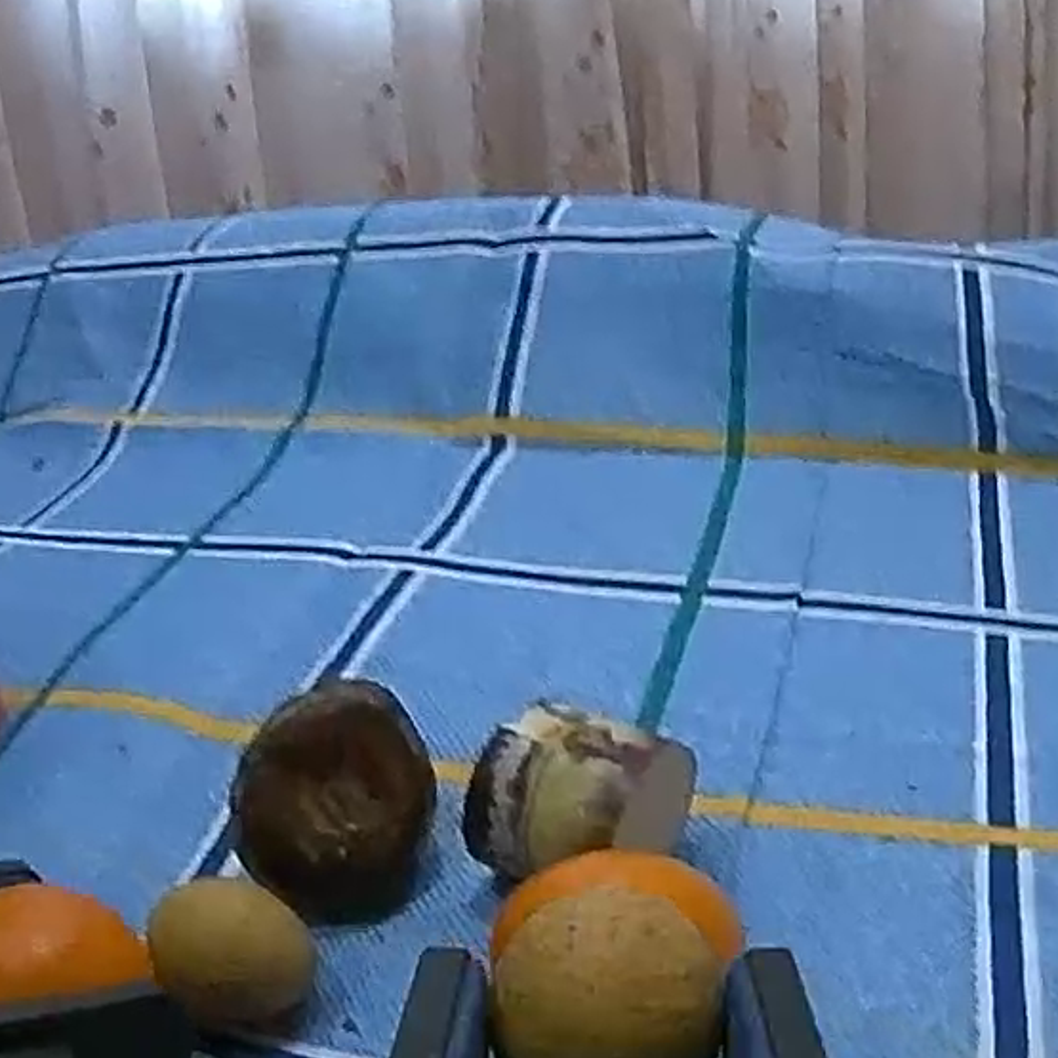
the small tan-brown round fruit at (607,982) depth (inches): 4.4
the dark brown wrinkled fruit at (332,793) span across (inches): 1.5
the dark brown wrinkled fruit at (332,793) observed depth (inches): 8.3
